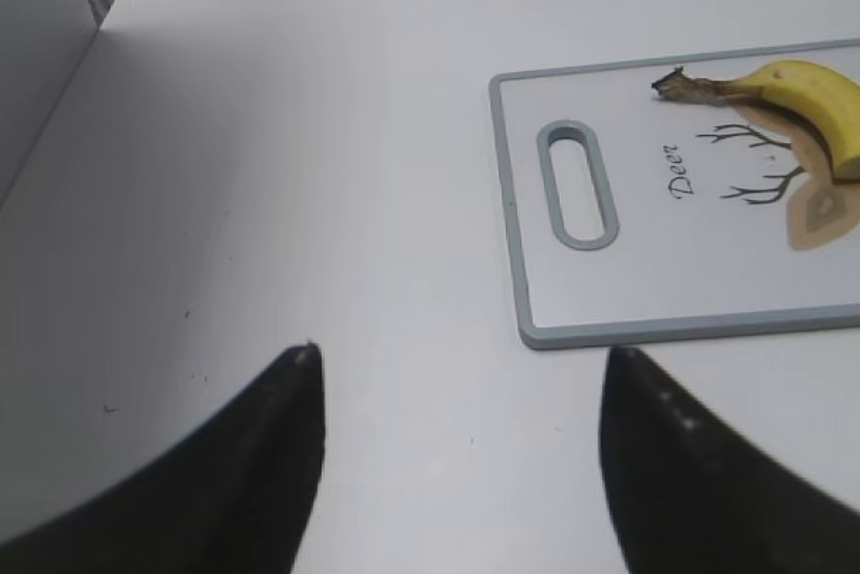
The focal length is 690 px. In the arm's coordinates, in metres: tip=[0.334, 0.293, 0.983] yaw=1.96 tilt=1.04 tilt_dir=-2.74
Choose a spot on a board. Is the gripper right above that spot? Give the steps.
Board: pixel (673, 278)
Spot straight below the gripper: below the image
Error right in the image ~ 0.117 m
Error up in the image ~ 0.168 m
Image right, in the arm's axes = (cos(yaw), sin(yaw)) = (cos(1.96), sin(1.96)) = (-0.379, 0.925)
Image up, in the arm's axes = (-sin(yaw), cos(yaw)) = (-0.925, -0.379)
Move = error right * image right + error up * image up = 0.117 * (-0.379, 0.925) + 0.168 * (-0.925, -0.379) = (-0.200, 0.045) m
Goal = tip + move = (0.334, 0.293) + (-0.200, 0.045) = (0.134, 0.338) m
Length of the move = sqrt((-0.200)**2 + 0.045**2) = 0.205 m
Lined up (within 0.02 m)? 0.205 >= 0.02, so no
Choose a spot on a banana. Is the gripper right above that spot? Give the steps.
Banana: pixel (829, 107)
Spot straight below the gripper: below the image
Error right in the image ~ 0.226 m
Error up in the image ~ 0.275 m
Image right, in the arm's axes = (cos(yaw), sin(yaw)) = (cos(1.96), sin(1.96)) = (-0.379, 0.925)
Image up, in the arm's axes = (-sin(yaw), cos(yaw)) = (-0.925, -0.379)
Move = error right * image right + error up * image up = 0.226 * (-0.379, 0.925) + 0.275 * (-0.925, -0.379) = (-0.340, 0.105) m
Goal = tip + move = (0.334, 0.293) + (-0.340, 0.105) = (-0.006, 0.398) m
Length of the move = sqrt((-0.340)**2 + 0.105**2) = 0.356 m
Lined up (within 0.02 m)? 0.356 >= 0.02, so no
